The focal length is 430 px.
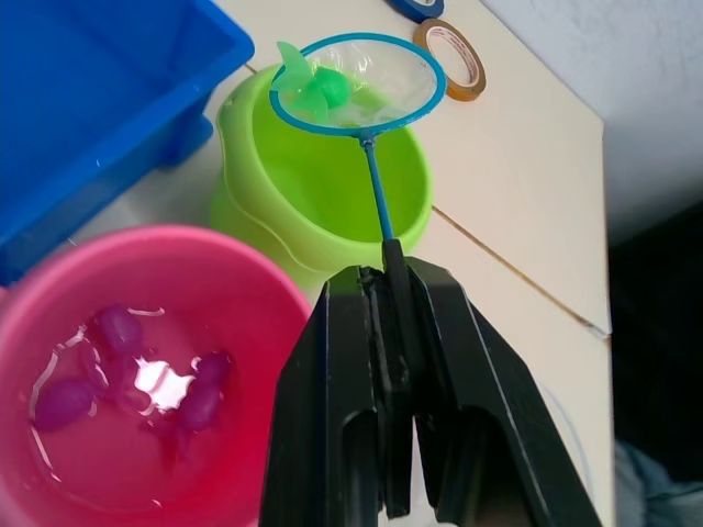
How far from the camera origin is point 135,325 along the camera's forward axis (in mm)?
193

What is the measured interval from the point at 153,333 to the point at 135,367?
1.7 centimetres

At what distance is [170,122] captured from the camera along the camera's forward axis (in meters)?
0.21

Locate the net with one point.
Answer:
(357,82)

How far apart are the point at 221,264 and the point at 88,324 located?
0.07 metres

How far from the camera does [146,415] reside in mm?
190

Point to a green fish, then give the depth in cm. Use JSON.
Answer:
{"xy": [320, 87], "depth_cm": 19.3}

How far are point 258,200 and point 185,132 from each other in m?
0.09

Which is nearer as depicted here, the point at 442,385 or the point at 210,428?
the point at 442,385

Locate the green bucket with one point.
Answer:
[331,187]

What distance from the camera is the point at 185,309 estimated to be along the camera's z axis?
203 mm

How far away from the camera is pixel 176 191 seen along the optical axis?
0.824ft

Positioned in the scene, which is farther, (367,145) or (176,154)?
(176,154)

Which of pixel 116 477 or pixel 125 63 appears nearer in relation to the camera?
pixel 116 477

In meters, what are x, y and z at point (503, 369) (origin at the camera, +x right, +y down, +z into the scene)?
(0.022, 0.016, 0.061)

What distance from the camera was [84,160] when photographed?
155mm

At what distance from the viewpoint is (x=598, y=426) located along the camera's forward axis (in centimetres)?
37.4

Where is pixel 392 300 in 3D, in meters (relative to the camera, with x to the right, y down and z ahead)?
(0.007, 0.007, 0.075)

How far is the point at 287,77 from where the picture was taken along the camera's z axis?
0.640 feet

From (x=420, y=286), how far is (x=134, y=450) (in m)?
0.17
